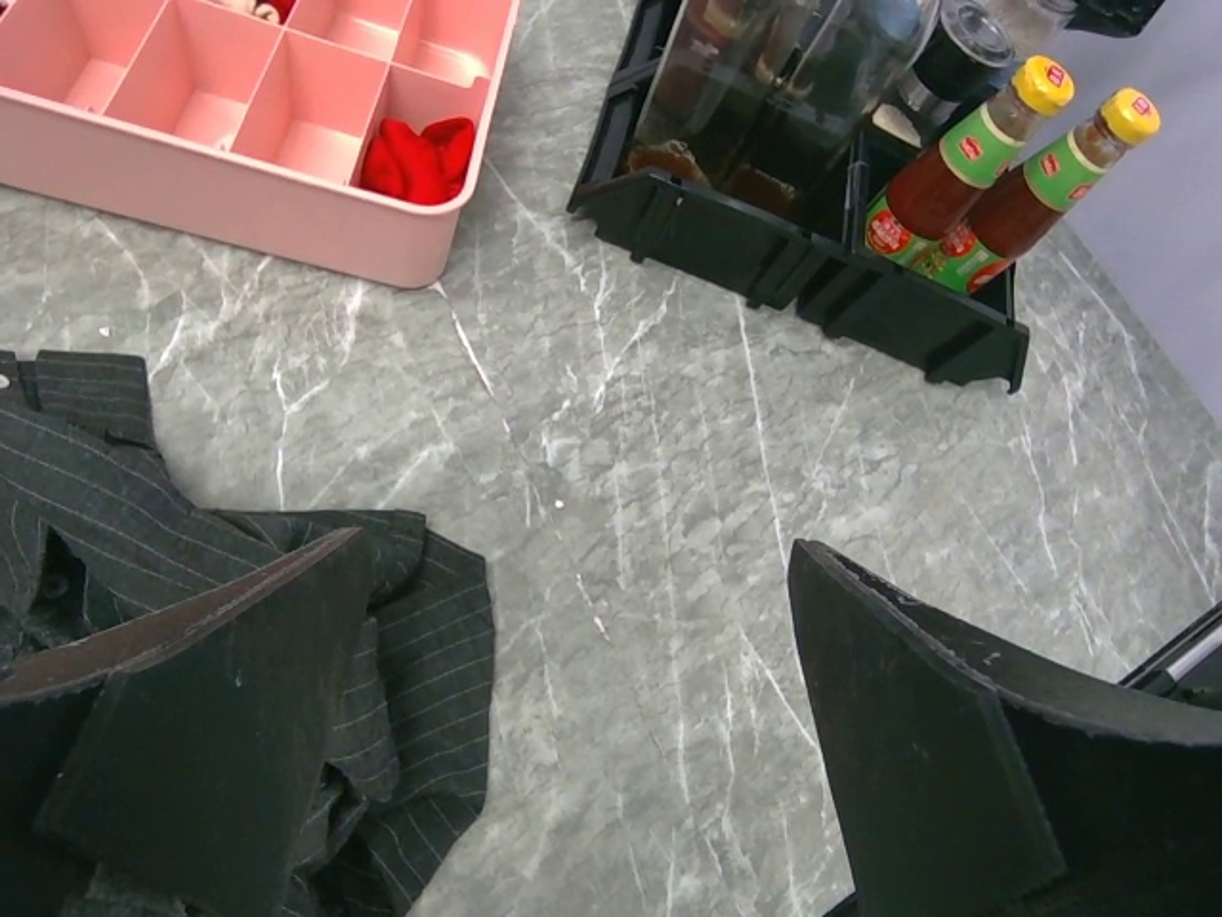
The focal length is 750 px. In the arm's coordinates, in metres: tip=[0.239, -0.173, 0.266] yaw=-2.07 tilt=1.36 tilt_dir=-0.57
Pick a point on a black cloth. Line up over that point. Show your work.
Black cloth: at (104, 545)
Spot straight below the gripper: (440, 718)
Error right in the picture ≈ -0.134 m
Error up in the picture ≈ 0.040 m
Picture right, in the arm's axes = (cos(yaw), sin(yaw)) = (cos(-2.07), sin(-2.07)) = (-0.479, -0.878)
Picture up, in the arm's axes = (-sin(yaw), cos(yaw)) = (0.878, -0.479)
Move = error right · picture right + error up · picture up = -0.134 · (-0.479, -0.878) + 0.040 · (0.878, -0.479) = (0.099, 0.098) m
New position = tip + move = (0.239, -0.173) + (0.099, 0.098) = (0.338, -0.075) m
Distance to move = √(0.099² + 0.098²) = 0.139 m
Lined up already (within 0.02 m)? 0.139 ≥ 0.02, so no
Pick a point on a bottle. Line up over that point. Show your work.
Bottle: at (936, 190)
Spot straight below the gripper: (440, 718)
Error right in the picture ≈ 0.253 m
Error up in the picture ≈ 0.309 m
Picture right, in the arm's axes = (cos(yaw), sin(yaw)) = (cos(-2.07), sin(-2.07)) = (-0.479, -0.878)
Picture up, in the arm's axes = (-sin(yaw), cos(yaw)) = (0.878, -0.479)
Move = error right · picture right + error up · picture up = 0.253 · (-0.479, -0.878) + 0.309 · (0.878, -0.479) = (0.150, -0.370) m
New position = tip + move = (0.239, -0.173) + (0.150, -0.370) = (0.389, -0.543) m
Distance to move = √(0.150² + (-0.370)²) = 0.399 m
Lined up already (within 0.02 m)? 0.399 ≥ 0.02, so no
